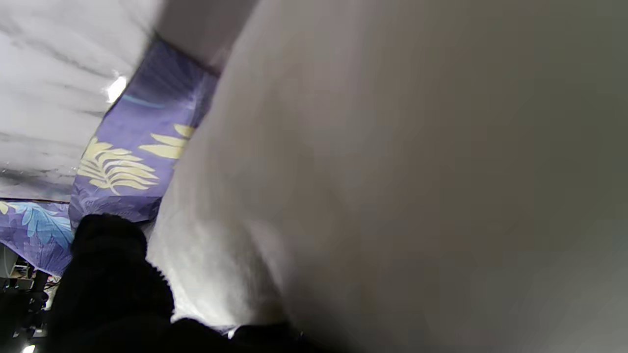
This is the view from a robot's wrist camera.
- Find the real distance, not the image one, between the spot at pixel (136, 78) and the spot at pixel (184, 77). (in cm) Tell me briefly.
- roughly 2.3 centimeters
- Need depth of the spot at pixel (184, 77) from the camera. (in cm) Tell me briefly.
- I'd estimate 9.9 centimeters.
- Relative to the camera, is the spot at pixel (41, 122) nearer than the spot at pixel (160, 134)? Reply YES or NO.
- NO
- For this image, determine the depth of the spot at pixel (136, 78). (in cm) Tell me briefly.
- Approximately 10.5 centimeters.
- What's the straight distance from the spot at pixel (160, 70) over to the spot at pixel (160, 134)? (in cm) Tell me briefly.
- The distance is about 2.4 centimeters.
